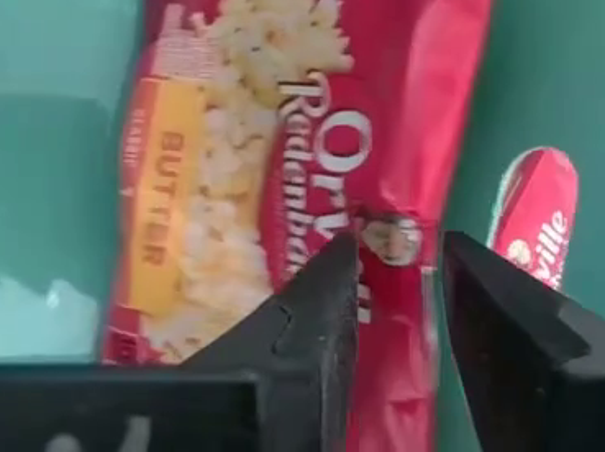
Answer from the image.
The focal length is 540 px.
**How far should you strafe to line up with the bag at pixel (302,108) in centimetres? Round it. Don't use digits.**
Two centimetres left

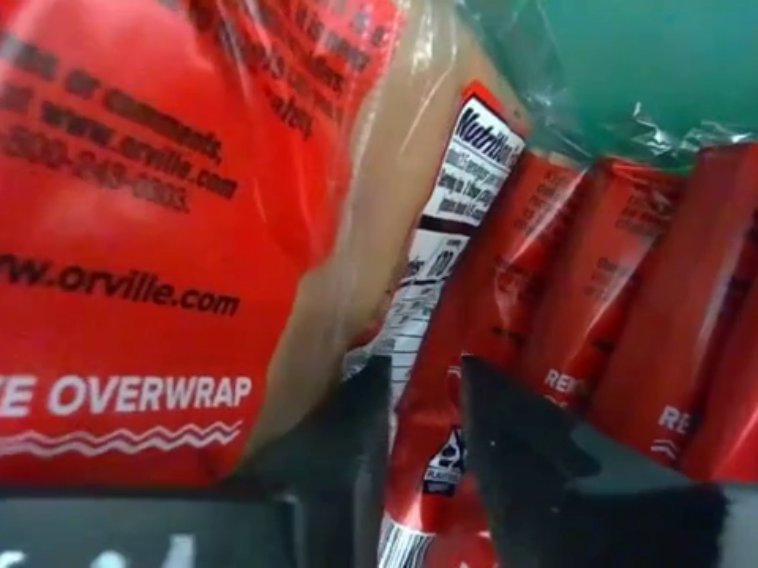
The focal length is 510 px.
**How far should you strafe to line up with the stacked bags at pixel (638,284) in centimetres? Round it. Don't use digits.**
Four centimetres right

